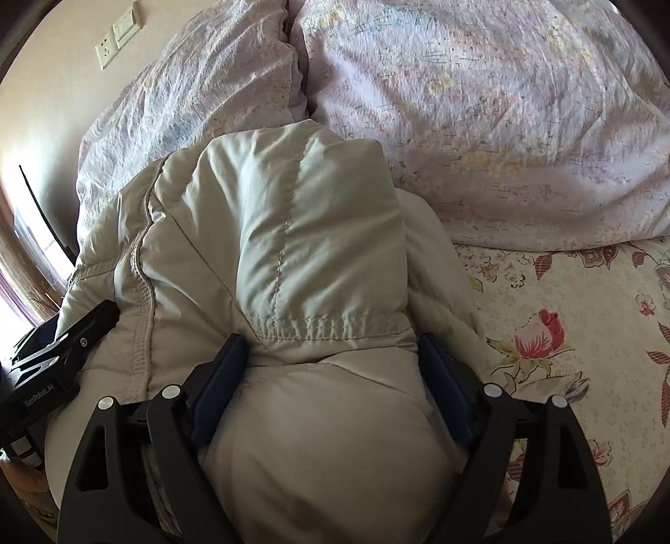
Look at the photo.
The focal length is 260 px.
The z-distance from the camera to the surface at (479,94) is 5.3in.
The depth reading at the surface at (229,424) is 2.8in.
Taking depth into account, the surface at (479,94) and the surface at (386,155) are 3.7in apart.
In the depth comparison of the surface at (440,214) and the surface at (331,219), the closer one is the surface at (331,219).
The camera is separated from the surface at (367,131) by 7.4in.
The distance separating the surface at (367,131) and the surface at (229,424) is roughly 8.4in.
